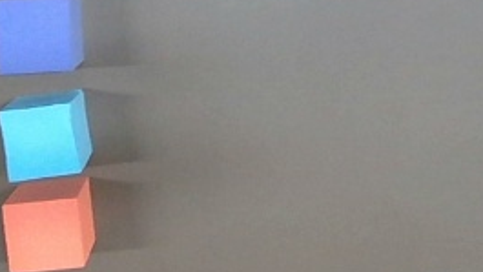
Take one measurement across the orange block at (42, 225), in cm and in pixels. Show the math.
True size ~ 7.0 cm
Edge pixels: (4, 230), (91, 220)
Apparent size = sqrt((91 - 4)**2 + (230 - 220)**2) = 88 px
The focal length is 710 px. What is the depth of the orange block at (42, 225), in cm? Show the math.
Depth = focal length * true size / apparent size = 710 * 7.0 / 88 = 56.5 cm
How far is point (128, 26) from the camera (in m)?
0.63
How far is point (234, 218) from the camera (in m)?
0.65
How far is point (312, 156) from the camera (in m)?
0.65
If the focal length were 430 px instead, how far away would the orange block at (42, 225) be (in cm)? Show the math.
Depth = focal length * true size / apparent size = 430 * 7.0 / 88 = 34.2 cm
